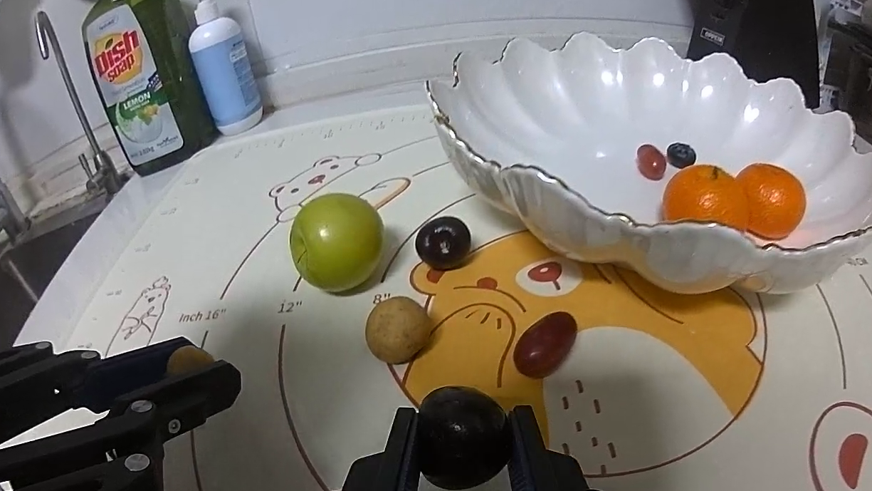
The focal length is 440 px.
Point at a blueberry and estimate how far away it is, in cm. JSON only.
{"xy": [680, 154], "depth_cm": 25.7}
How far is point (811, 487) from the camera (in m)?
0.121
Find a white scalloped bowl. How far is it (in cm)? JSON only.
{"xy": [599, 98], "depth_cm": 31.4}
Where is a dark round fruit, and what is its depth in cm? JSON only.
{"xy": [463, 438], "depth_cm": 10.5}
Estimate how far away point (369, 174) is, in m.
0.305
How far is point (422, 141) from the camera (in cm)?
33.5
